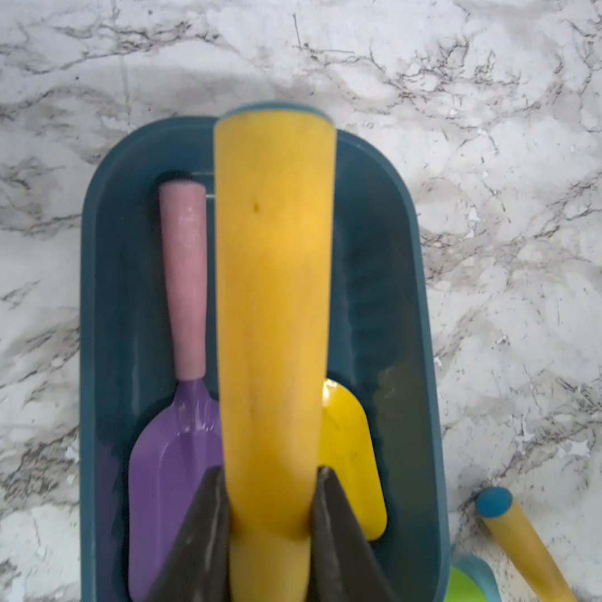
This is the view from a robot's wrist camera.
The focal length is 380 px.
Prompt: Is the width of the pink handle under 1.8 inches?
Response: Yes.

Prompt: Up or down in the image: which way must the pink handle move to reach the purple shovel?
Response: Down.

Prompt: what sideways direction should the purple shovel move in to be centred in the image horizontally?
Response: Right.

Prompt: With the wrist camera held in place, toward which side should the pink handle be moved to centre it horizontally in the image?
Response: Right.

